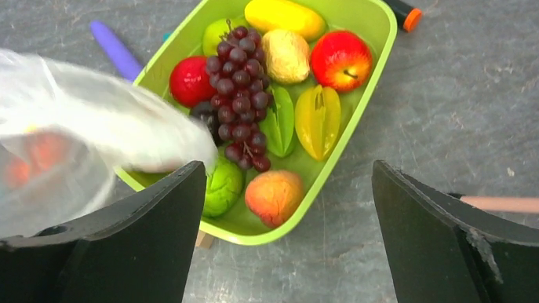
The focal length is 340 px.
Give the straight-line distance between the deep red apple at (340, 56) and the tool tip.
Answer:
11.5 inches.
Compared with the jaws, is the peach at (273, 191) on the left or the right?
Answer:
Left.
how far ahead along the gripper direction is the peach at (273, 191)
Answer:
3.7 inches.
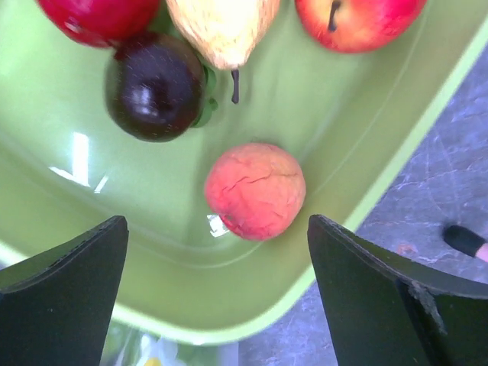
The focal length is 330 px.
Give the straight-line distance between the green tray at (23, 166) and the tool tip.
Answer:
6.3 inches.
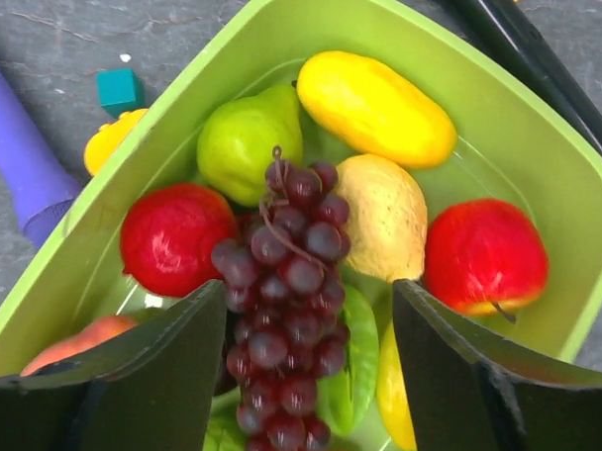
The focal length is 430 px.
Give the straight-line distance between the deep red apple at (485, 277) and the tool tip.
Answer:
5.9 inches.
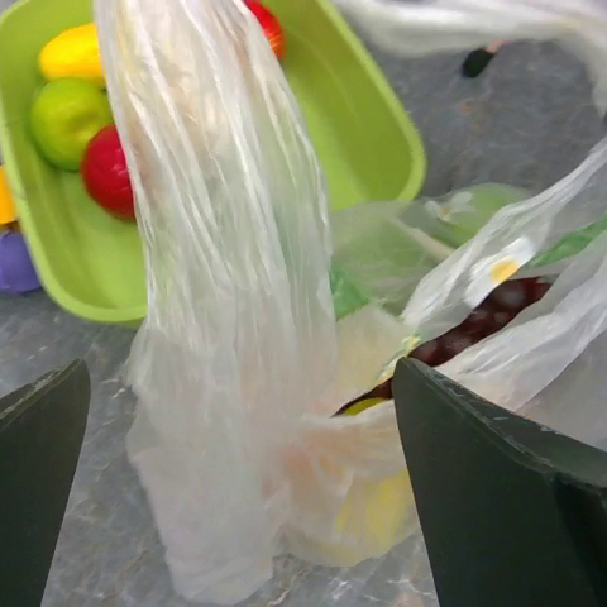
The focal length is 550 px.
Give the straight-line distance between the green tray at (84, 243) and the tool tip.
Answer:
13.2 inches.
